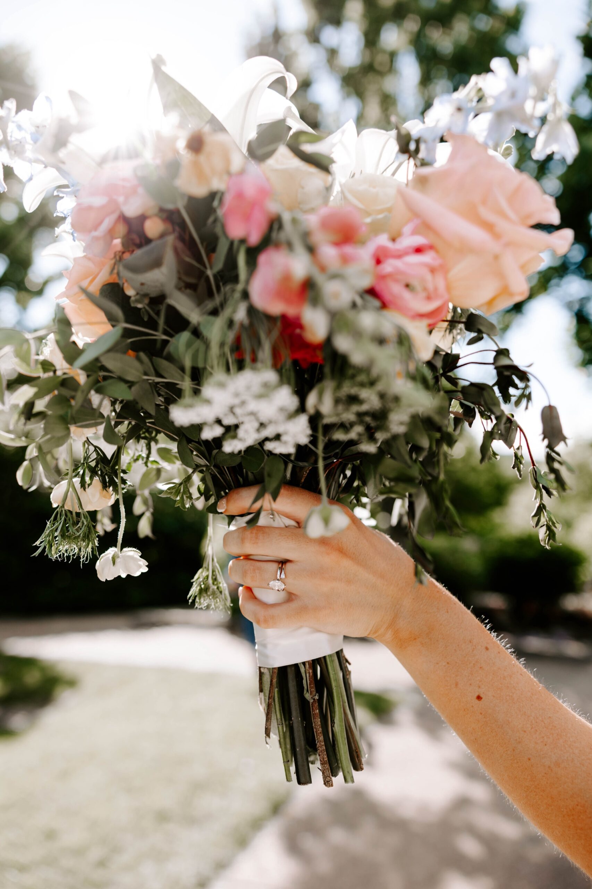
**What's the span of the sage green leaf seen at [180, 100] along its longest direction, in inches? Tell me briefly.**
Best guess, 2.5 inches.

**What's the span of the white filler flower seen at [246, 413] along its longest direction, in inches? Tell me briefly.**
Best guess, 2.8 inches.

**Please report the distance between the lens and the peach rose seen at [481, 224]. I need it in inches. Tell me briefly.**
Approximately 16.2 inches.

